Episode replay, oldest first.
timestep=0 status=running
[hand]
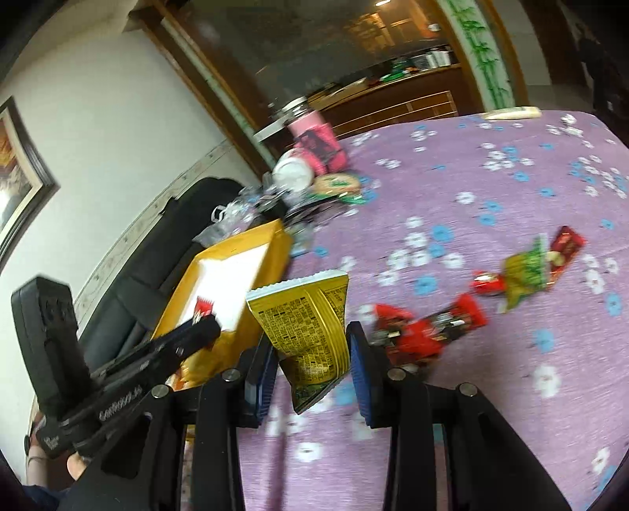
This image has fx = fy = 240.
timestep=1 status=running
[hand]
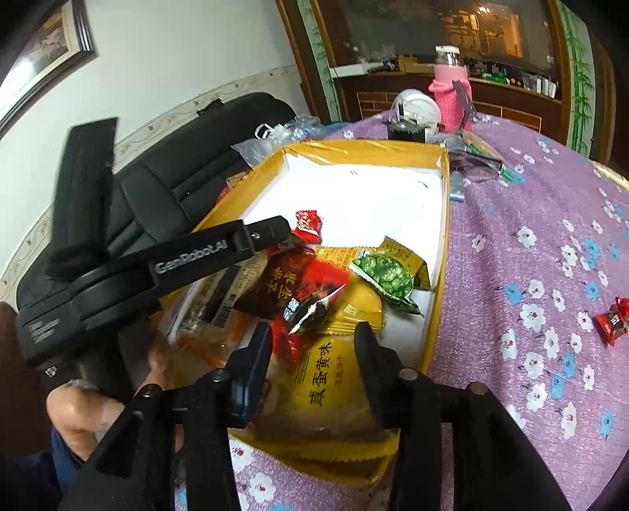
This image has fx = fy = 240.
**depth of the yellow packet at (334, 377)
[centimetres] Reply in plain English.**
The yellow packet at (334, 377) sits about 11.7 cm away.

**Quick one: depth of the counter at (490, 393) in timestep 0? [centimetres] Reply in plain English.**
11.5 cm.

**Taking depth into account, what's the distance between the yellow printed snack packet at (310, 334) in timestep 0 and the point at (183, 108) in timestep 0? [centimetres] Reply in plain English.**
~198.9 cm

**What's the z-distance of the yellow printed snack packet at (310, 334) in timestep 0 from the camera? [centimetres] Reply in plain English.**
The camera is 10.5 cm from the yellow printed snack packet at (310, 334) in timestep 0.

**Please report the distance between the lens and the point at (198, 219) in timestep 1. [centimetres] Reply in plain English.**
The depth is 93.1 cm.

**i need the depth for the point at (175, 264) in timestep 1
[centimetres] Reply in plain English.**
Somewhere near 7.8 cm.

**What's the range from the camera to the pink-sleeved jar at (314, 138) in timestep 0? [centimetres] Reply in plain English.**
Depth: 43.1 cm.

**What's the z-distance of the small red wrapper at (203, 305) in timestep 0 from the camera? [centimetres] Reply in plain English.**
The depth is 17.1 cm.

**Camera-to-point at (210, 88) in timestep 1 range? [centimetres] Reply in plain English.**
Approximately 101.4 cm.

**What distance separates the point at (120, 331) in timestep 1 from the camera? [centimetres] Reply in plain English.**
Around 7.1 cm.

